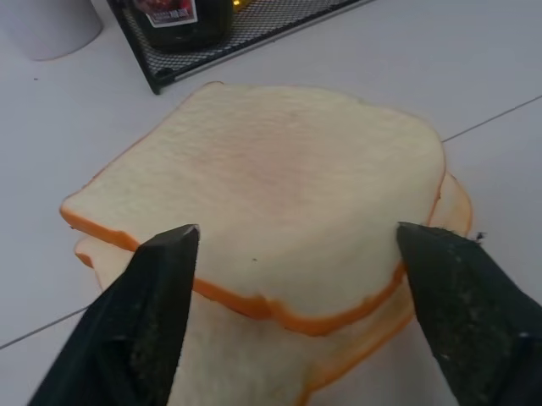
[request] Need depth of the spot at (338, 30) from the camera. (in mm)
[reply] 258mm
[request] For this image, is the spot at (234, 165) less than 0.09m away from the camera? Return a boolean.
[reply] false
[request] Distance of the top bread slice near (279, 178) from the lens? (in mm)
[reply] 132mm
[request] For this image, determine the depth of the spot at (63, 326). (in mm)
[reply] 147mm
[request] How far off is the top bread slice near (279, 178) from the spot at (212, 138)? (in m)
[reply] 0.049m
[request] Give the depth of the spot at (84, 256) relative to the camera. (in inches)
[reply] 6.0in
